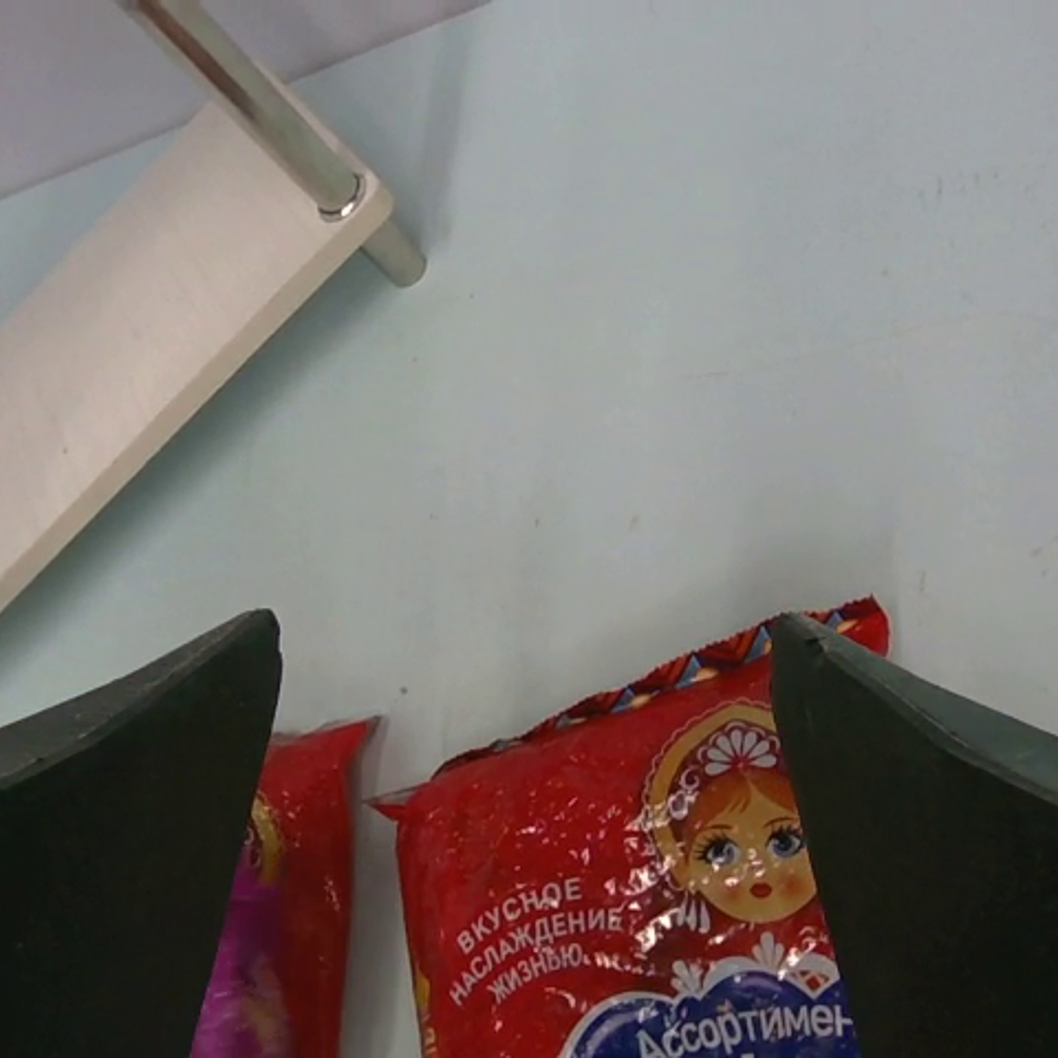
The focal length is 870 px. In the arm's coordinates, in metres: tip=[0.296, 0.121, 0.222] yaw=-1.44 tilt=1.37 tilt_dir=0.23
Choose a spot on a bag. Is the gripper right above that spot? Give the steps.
Bag: at (609, 887)
Spot straight below the gripper: (755, 779)
Error right in the picture ~ -0.052 m
Error up in the picture ~ -0.030 m
Picture right, in the arm's axes = (cos(yaw), sin(yaw)) = (cos(-1.44), sin(-1.44)) = (0.130, -0.991)
Picture up, in the arm's axes = (-sin(yaw), cos(yaw)) = (0.991, 0.130)
Move = error right * picture right + error up * picture up = -0.052 * (0.130, -0.991) + (-0.030) * (0.991, 0.130) = (-0.036, 0.048) m
New position = tip + move = (0.296, 0.121) + (-0.036, 0.048) = (0.260, 0.169) m
Distance to move = sqrt((-0.036)**2 + 0.048**2) = 0.060 m
Lined up (within 0.02 m)? 0.060 >= 0.02, so no
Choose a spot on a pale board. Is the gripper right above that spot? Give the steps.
Pale board: at (197, 265)
Spot straight below the gripper: (755, 779)
Error right in the picture ~ -0.272 m
Error up in the picture ~ 0.303 m
Picture right, in the arm's axes = (cos(yaw), sin(yaw)) = (cos(-1.44), sin(-1.44)) = (0.130, -0.991)
Picture up, in the arm's axes = (-sin(yaw), cos(yaw)) = (0.991, 0.130)
Move = error right * picture right + error up * picture up = -0.272 * (0.130, -0.991) + 0.303 * (0.991, 0.130) = (0.265, 0.309) m
New position = tip + move = (0.296, 0.121) + (0.265, 0.309) = (0.561, 0.430) m
Distance to move = sqrt(0.265**2 + 0.309**2) = 0.407 m
Lined up (within 0.02 m)? 0.407 >= 0.02, so no
